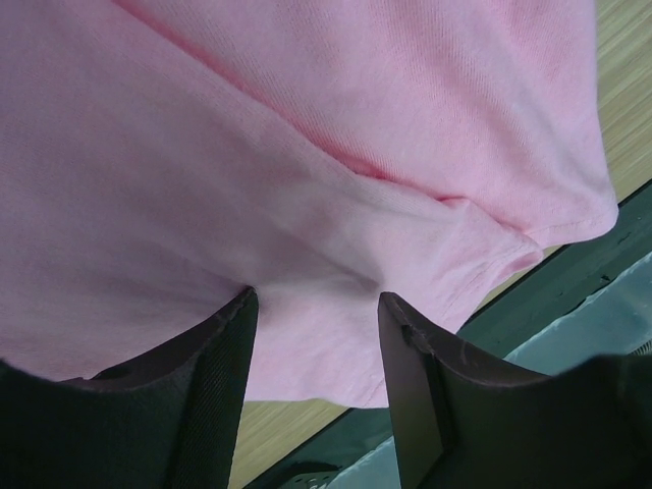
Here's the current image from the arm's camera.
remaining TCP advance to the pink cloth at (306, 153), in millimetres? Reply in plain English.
The approach depth from the fingertips to the pink cloth at (306, 153) is about 18 millimetres.
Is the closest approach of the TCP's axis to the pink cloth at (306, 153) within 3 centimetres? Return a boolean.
false
